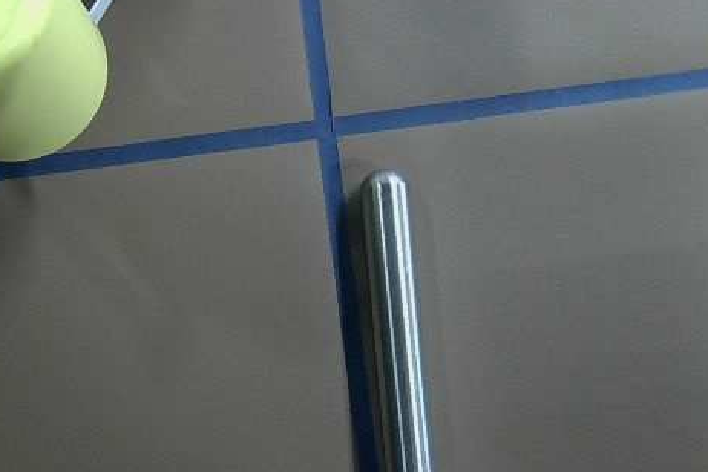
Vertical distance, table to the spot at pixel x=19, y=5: 6.0 inches
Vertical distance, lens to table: 14.0 inches
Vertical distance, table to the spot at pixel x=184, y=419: 0.0 inches
